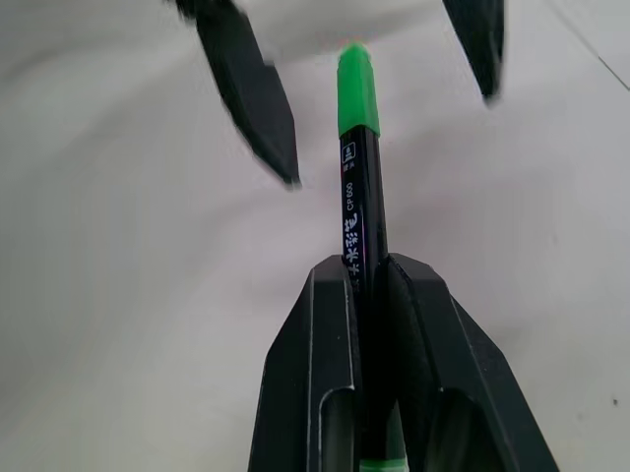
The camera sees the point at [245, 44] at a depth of 147 mm.
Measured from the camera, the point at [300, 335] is 64 mm away.
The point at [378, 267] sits 91 mm from the camera.
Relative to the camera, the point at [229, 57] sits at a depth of 137 mm.
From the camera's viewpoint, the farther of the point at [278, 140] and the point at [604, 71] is the point at [604, 71].
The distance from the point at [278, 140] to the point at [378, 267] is 73 mm.
